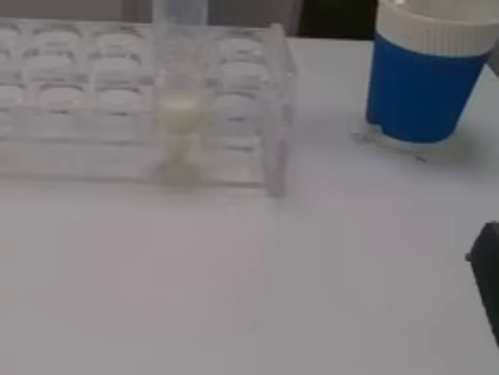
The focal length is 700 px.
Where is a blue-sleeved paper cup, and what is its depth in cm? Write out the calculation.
Location: (442, 22)
Endpoints: (374, 56), (480, 69)
Apparent span = √((480 − 374)² + (69 − 56)²) = 107 px
Actual span ≈ 6.3 cm
Depth = focal length × actual span / apparent span = 700 × 6.3 / 107 = 41.2 cm
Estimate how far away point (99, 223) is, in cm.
38.7
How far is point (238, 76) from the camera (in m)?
0.383
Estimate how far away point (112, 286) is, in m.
0.348
